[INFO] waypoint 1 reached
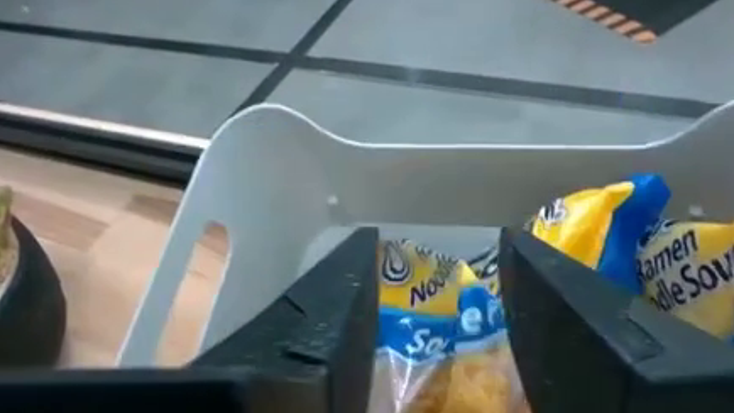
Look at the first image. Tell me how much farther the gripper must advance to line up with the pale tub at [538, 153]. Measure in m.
Around 0.092 meters forward.
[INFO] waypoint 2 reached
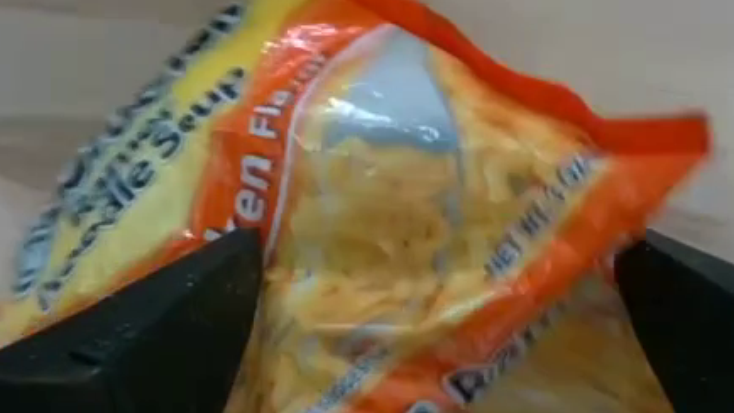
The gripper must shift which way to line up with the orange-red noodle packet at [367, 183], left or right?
Looks like left.
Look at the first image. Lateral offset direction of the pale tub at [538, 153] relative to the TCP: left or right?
That's right.
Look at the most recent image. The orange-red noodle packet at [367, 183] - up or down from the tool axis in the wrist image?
Up, in the image.
